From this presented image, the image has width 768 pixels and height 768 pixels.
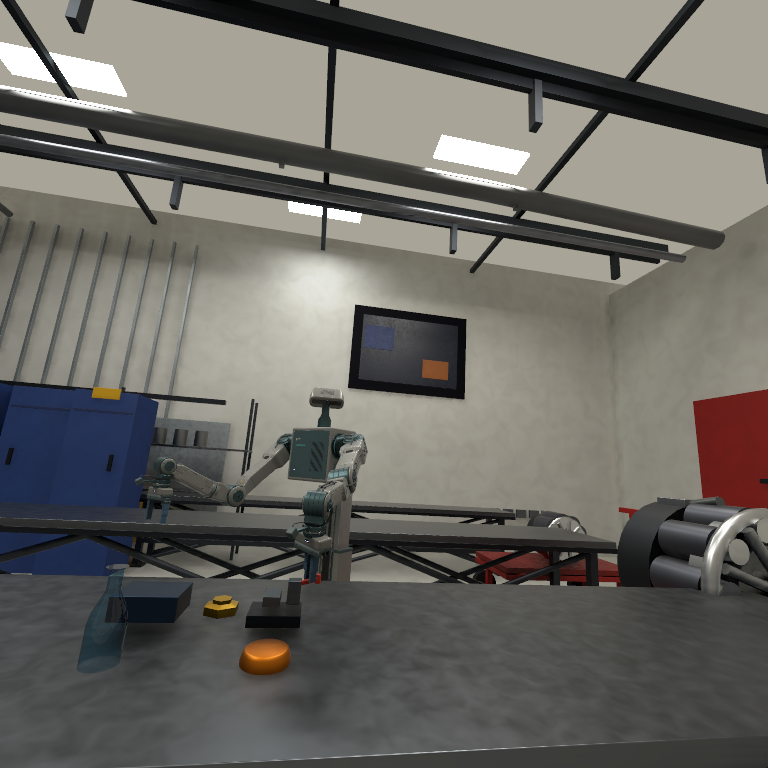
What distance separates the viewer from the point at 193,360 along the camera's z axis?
6654mm

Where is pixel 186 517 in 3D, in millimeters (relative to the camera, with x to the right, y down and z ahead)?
(-1556, 1052, 3080)

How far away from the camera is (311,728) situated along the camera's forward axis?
669mm

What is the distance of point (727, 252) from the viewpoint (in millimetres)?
5978

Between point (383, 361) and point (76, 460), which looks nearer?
point (76, 460)

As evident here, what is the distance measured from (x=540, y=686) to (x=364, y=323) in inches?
263.57

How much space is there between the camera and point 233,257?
23.396 feet

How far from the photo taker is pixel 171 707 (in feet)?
2.295

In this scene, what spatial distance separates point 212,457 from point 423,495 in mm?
3603

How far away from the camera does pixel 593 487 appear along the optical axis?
7.491 m

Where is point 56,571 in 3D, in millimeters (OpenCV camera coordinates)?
(-3326, 1904, 3970)

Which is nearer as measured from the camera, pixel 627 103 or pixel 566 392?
pixel 627 103

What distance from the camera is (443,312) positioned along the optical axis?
7658mm

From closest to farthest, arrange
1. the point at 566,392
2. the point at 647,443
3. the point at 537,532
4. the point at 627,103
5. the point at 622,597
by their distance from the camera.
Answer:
the point at 622,597 < the point at 537,532 < the point at 627,103 < the point at 647,443 < the point at 566,392

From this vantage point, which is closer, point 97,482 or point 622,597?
point 622,597

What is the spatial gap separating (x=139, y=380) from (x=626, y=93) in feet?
24.598

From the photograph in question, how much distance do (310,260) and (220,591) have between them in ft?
22.411

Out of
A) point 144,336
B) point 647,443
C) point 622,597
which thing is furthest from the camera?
point 647,443

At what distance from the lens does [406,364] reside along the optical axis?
23.802 ft

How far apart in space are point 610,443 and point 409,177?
6.307m

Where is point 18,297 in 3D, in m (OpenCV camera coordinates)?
(-5.953, -1.409, 6.366)

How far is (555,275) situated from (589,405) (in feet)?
9.224

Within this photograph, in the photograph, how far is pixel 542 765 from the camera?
0.656 metres
